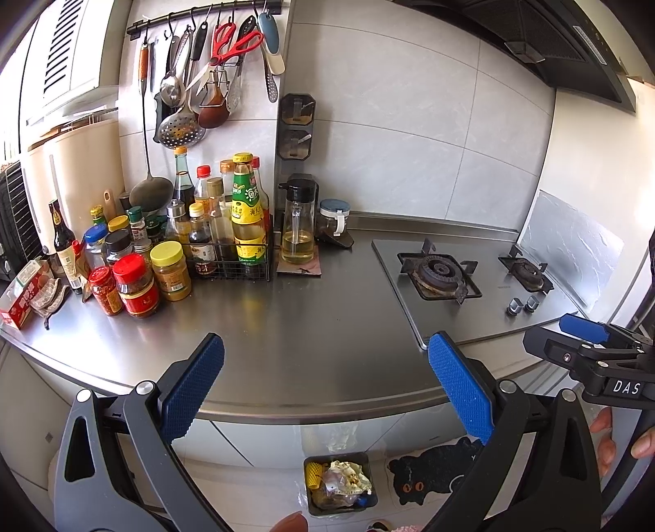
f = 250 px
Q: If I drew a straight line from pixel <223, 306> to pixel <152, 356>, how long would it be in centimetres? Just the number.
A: 18.0
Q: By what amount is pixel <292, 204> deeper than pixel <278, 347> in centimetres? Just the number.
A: 11.3
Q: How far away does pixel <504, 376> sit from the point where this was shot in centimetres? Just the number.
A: 37.1
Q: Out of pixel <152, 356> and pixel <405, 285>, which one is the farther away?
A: pixel <405, 285>
